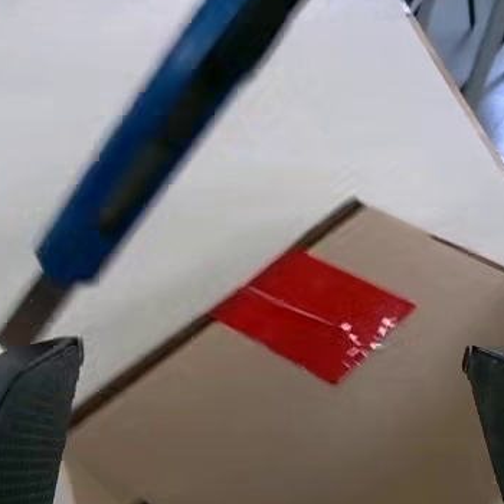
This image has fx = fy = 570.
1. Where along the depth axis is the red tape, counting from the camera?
166 millimeters
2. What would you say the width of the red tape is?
43 millimeters
